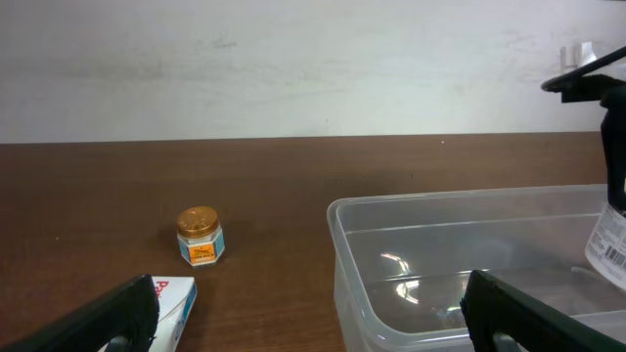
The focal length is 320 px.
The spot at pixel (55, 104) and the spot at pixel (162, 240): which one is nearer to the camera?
spot at pixel (162, 240)

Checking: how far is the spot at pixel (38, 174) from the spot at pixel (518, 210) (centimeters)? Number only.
62.8

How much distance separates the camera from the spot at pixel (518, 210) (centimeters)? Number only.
30.7

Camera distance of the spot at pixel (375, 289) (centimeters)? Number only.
30.5

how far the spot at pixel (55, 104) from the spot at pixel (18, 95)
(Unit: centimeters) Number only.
5.1

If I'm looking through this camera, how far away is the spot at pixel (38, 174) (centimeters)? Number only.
46.4

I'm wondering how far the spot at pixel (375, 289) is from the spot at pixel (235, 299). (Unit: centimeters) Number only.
13.2

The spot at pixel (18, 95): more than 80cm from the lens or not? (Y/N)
N

